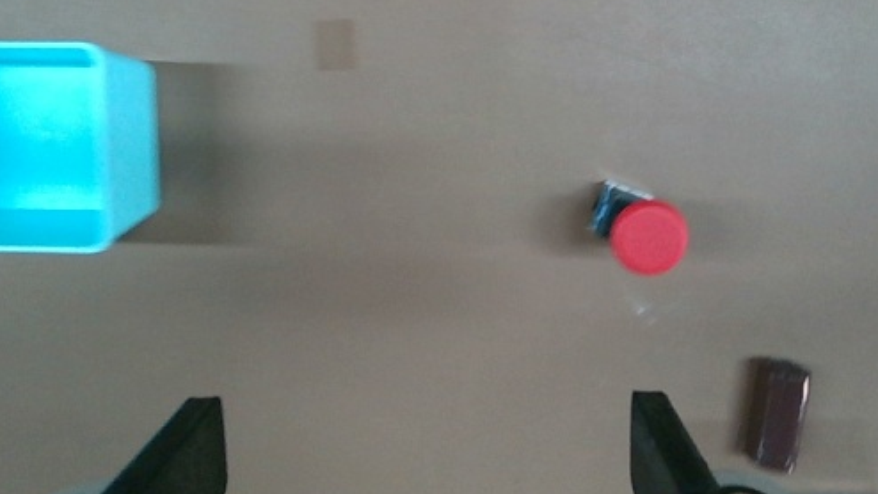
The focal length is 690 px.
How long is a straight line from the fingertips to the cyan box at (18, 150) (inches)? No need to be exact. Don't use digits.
fifteen inches
